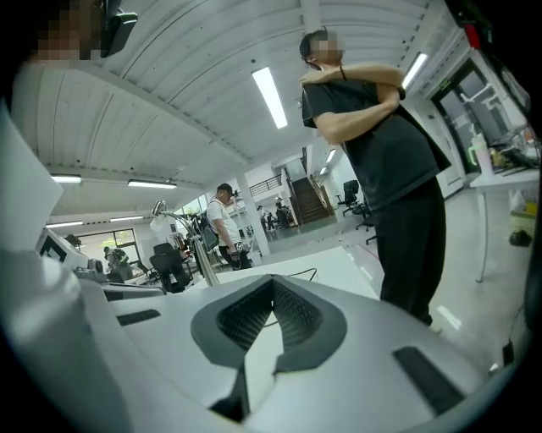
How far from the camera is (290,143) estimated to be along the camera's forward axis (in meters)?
3.17

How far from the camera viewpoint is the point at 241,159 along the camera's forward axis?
3036 millimetres

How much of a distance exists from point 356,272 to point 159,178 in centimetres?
394.9

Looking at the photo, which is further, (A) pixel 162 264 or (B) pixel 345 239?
(B) pixel 345 239

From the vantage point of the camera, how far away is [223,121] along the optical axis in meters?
1.84

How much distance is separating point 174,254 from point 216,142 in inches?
82.56

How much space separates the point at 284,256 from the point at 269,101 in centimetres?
291.8

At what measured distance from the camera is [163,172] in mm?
2412

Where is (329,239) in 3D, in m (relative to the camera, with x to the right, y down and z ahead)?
(1.316, 0.599, 2.806)

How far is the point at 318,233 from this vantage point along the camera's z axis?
11.246ft

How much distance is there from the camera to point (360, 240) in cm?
210.9

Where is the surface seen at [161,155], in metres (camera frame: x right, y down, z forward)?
(-2.186, -1.162, 1.902)

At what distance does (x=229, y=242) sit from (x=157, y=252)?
142.6cm

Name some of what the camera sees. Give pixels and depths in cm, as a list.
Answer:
- lamp stem [205, 264]: 37.5 cm

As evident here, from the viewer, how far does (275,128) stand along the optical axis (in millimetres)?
2471

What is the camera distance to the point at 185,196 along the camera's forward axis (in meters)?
4.18

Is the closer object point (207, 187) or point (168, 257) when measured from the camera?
point (168, 257)

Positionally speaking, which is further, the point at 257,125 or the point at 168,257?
the point at 257,125
